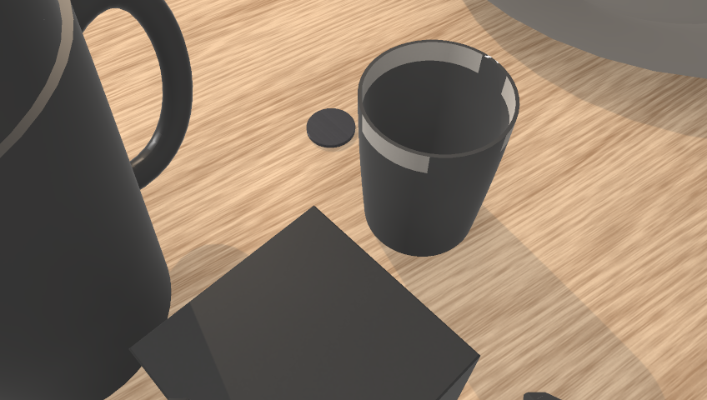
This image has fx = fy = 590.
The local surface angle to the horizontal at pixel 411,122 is 87 degrees.
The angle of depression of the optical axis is 56 degrees.
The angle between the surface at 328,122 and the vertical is 90 degrees.
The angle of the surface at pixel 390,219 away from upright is 3 degrees.
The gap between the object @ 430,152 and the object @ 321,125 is 2.2 centimetres.
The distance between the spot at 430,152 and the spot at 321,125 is 4.9 centimetres.
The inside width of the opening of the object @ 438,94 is 4.6 centimetres.
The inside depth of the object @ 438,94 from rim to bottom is 5.8 centimetres.
